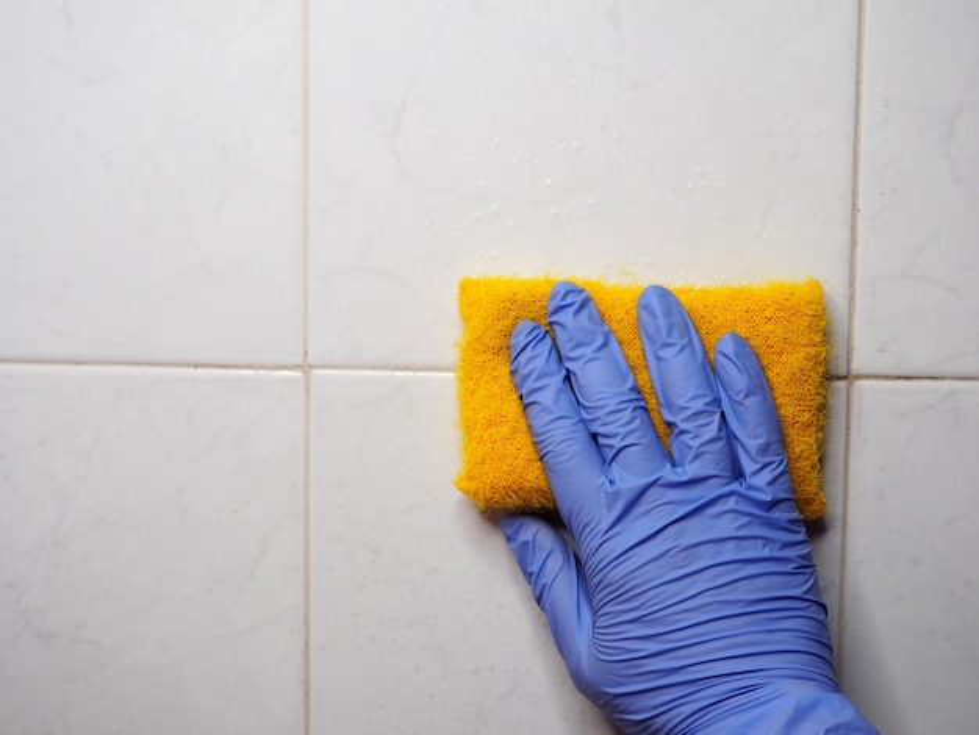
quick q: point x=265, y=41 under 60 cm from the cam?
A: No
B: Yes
B
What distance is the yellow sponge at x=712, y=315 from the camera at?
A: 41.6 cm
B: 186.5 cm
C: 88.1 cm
A
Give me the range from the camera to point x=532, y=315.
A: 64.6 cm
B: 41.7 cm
B
